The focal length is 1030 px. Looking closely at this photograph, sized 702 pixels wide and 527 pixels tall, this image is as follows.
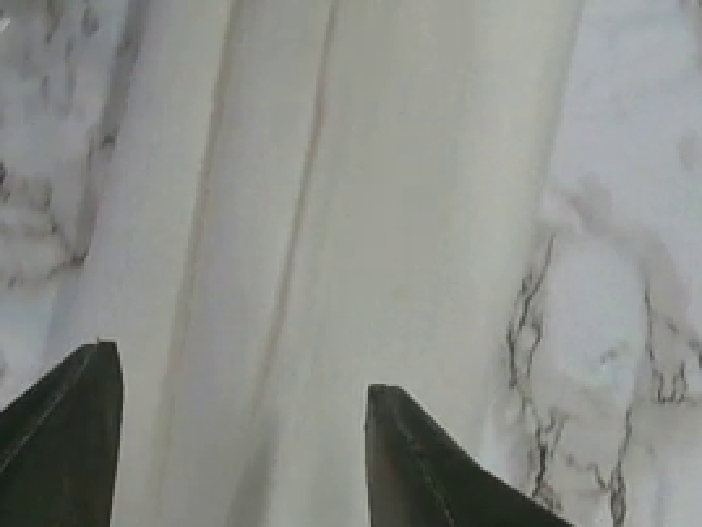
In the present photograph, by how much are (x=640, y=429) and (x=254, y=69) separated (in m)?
0.12

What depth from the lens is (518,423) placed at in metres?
0.24

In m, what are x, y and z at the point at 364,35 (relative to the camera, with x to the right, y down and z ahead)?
(0.002, -0.047, 0.210)

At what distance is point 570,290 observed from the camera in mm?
238

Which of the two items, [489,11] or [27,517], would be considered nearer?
[27,517]

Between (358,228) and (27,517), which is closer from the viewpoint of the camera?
(27,517)

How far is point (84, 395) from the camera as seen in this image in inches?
5.29

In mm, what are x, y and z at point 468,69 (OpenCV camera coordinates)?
(25, -41, 221)

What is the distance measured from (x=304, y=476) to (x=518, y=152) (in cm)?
8.4

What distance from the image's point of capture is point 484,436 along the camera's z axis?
23.5 cm

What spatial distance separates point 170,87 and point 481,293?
3.14 inches

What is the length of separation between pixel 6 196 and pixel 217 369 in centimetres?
5.5

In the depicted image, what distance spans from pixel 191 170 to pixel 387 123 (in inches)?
1.64

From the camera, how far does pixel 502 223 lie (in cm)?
22.7

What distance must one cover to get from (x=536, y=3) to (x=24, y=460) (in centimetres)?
16.1

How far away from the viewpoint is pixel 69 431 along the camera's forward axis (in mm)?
121

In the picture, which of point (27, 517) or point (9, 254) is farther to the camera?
point (9, 254)

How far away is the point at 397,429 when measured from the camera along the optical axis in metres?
0.12

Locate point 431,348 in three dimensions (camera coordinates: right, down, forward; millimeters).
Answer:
(17, 18, 222)

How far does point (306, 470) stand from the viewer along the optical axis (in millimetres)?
212

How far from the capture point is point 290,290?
0.21 meters
